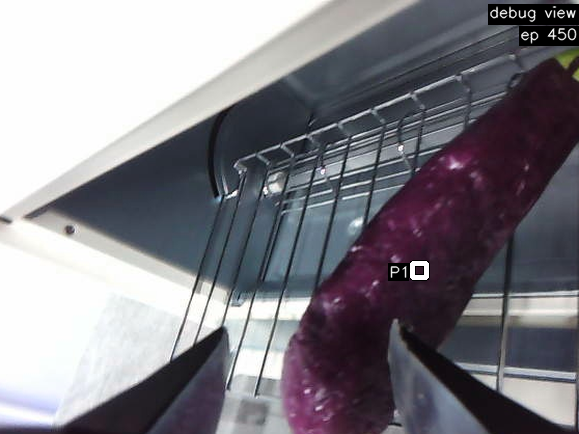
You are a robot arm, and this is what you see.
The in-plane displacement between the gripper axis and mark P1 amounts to 3.1cm right and 1.7cm up.
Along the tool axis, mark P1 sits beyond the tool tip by 0.9cm.
